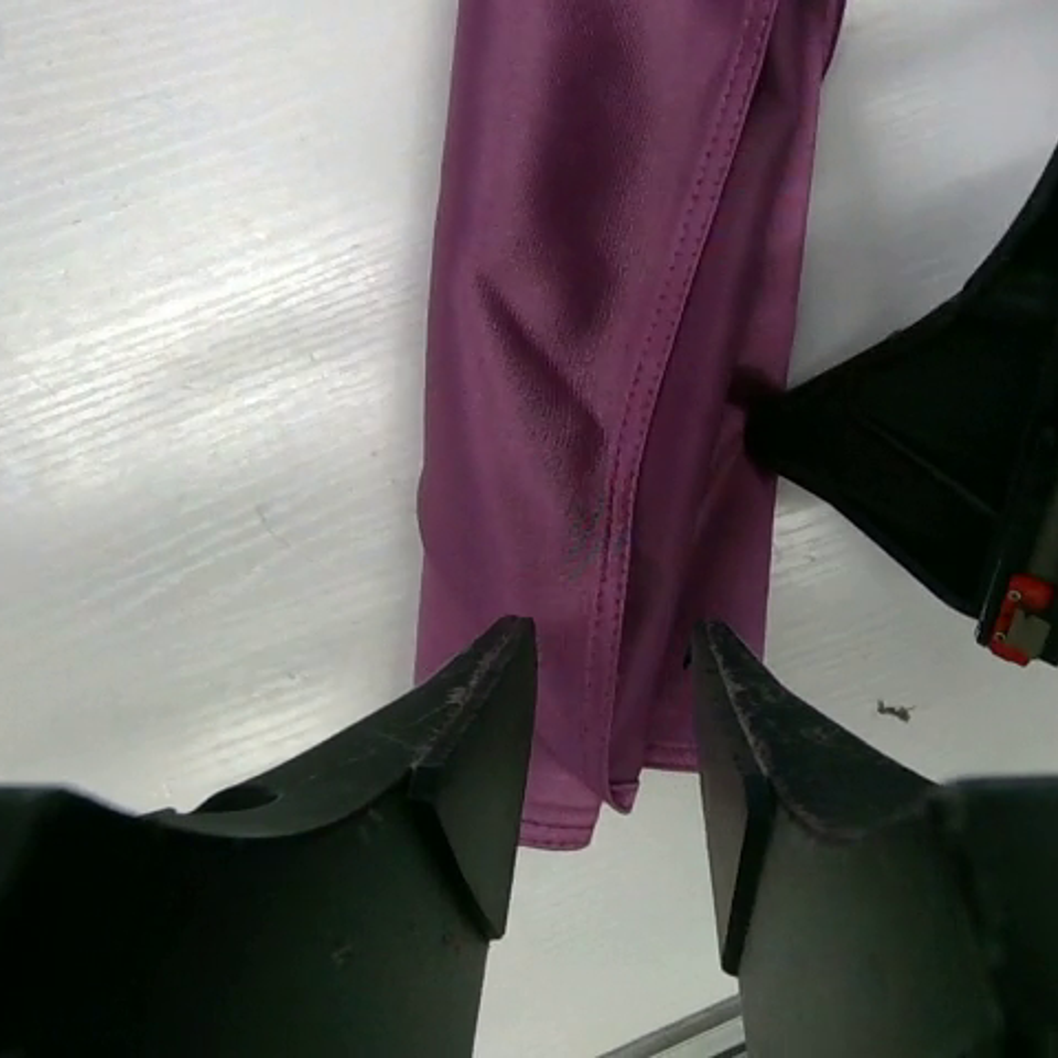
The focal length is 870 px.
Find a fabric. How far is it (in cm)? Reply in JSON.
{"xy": [631, 144], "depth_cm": 19.8}
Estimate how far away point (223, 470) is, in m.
0.210
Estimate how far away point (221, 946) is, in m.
0.052
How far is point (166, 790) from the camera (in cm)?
22.3
